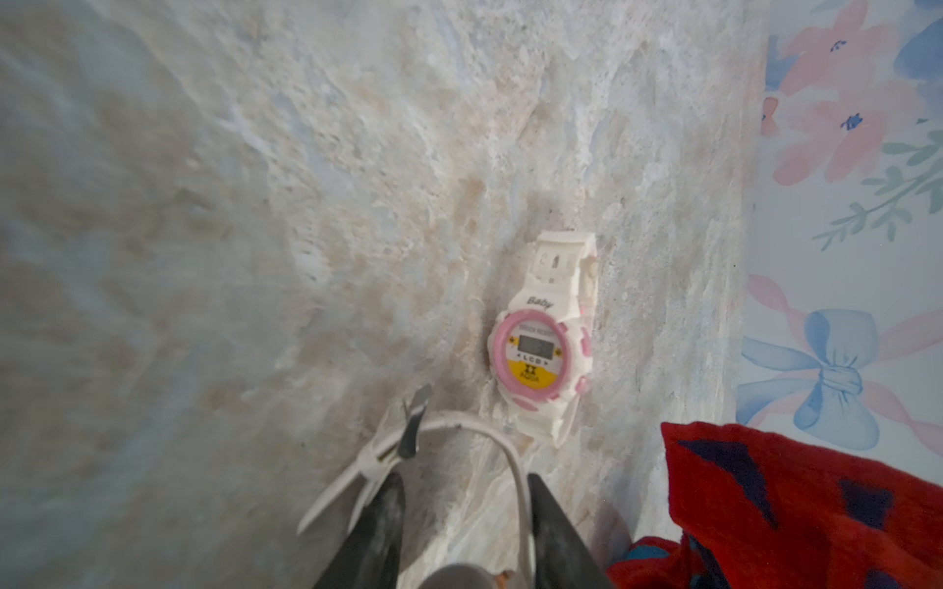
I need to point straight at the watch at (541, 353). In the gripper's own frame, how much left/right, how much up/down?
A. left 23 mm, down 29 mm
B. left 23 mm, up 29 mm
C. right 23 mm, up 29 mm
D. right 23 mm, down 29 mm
C
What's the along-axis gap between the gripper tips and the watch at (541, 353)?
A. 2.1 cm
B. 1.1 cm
A
